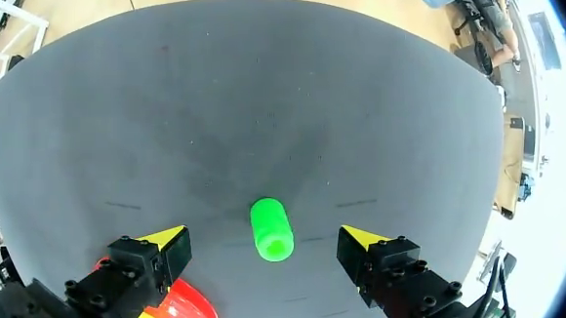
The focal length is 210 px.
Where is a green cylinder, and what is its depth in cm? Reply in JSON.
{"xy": [273, 234], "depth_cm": 11.6}
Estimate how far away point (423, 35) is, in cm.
17.6
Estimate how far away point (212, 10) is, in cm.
13.9
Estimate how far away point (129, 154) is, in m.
0.148
